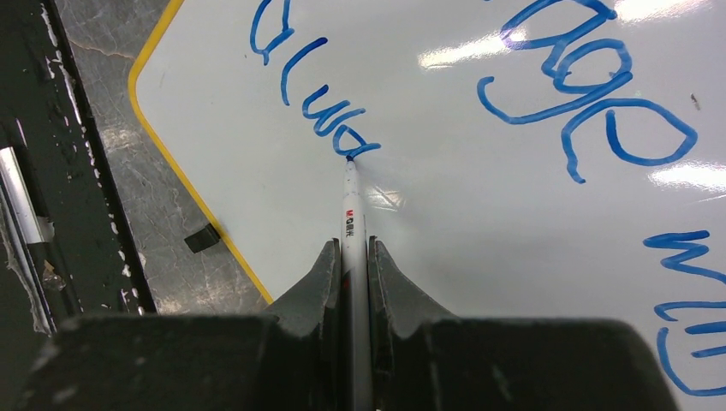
what depth is the point at x=443, y=24 at

Maybe 145 mm.

Does the camera see the point at x=446, y=297 at a greater distance than the point at x=536, y=49?

Yes

Give the depth of the marker near x=350, y=201 relative to the camera.

160 mm or so.

Give me the depth of the point at x=402, y=176.

It's about 179 mm away.

Identify the one closer to the camera: the point at x=318, y=51 or the point at x=103, y=99.

The point at x=318, y=51.

camera to the point at x=219, y=354 distance pls

I'd estimate 32 mm.

